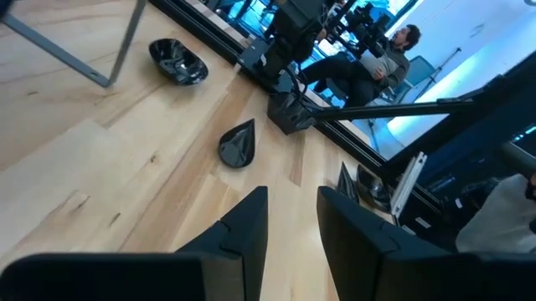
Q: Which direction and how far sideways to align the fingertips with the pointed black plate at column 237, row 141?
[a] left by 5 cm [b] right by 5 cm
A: a
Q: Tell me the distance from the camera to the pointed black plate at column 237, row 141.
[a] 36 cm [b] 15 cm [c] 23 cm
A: a
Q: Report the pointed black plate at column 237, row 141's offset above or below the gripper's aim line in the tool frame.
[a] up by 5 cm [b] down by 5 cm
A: b
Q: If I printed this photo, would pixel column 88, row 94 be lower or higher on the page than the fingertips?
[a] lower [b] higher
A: b
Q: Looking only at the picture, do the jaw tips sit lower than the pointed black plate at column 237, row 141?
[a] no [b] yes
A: b
